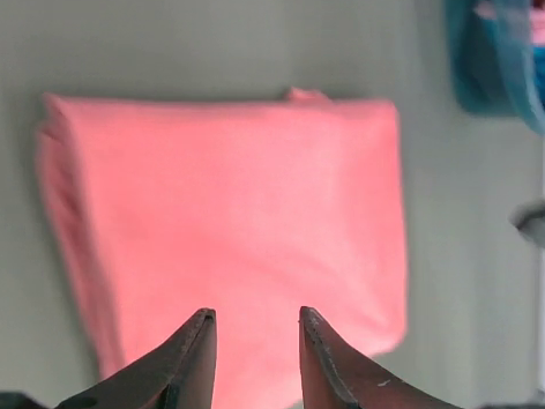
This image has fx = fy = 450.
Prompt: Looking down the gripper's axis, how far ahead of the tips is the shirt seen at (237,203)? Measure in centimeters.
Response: 12.4 cm

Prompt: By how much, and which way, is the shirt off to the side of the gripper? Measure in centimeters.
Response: 1.1 cm to the left

